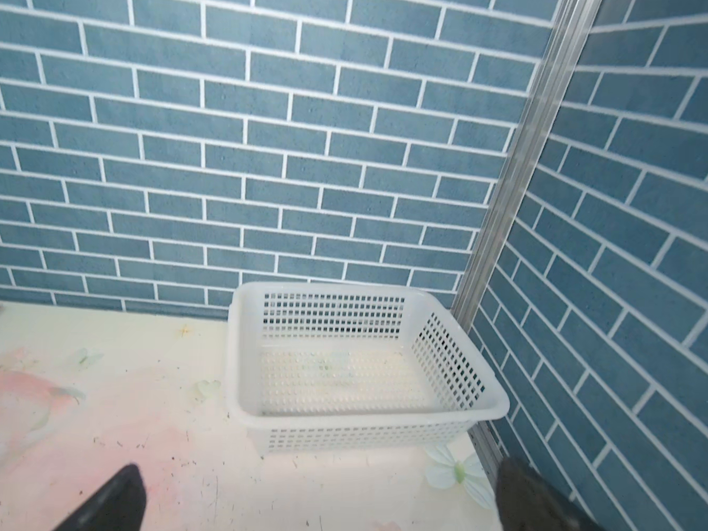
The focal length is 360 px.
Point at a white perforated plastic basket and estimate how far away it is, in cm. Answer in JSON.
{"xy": [348, 432], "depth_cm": 42.1}
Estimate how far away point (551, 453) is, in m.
0.467
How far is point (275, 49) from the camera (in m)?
0.488
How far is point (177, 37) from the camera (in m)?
0.480
